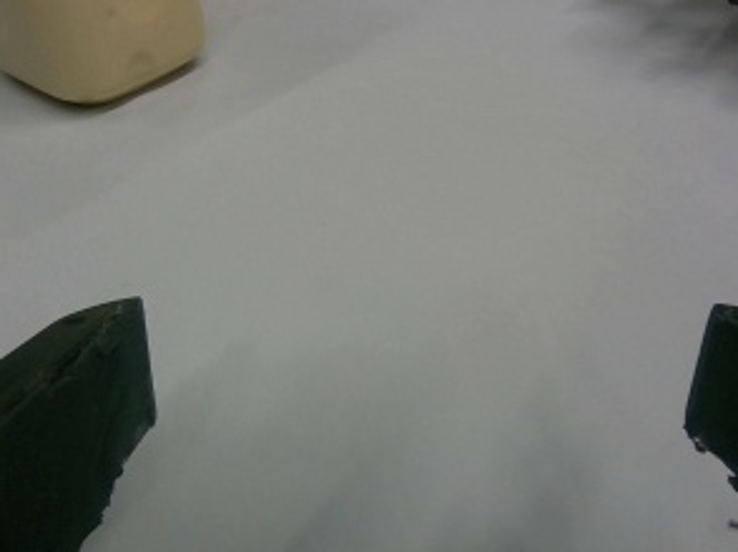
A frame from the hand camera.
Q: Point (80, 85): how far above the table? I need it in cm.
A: 1.5 cm
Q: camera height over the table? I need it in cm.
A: 13.5 cm
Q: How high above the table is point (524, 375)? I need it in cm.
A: 0.0 cm
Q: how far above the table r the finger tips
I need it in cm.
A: 4.4 cm
